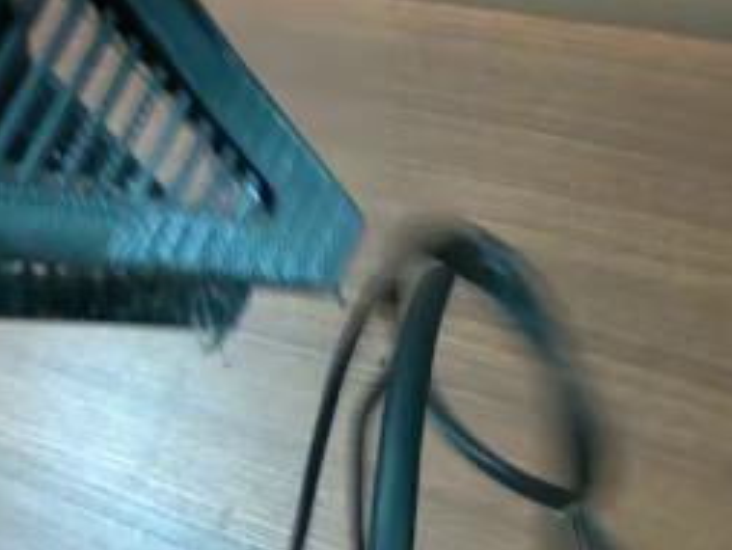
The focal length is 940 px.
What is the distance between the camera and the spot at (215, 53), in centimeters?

14.0

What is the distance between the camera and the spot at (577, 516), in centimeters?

43.1

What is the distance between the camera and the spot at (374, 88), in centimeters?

62.0

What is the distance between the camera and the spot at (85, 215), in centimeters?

13.2

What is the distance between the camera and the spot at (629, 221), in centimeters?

51.7

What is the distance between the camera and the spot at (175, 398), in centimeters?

52.0

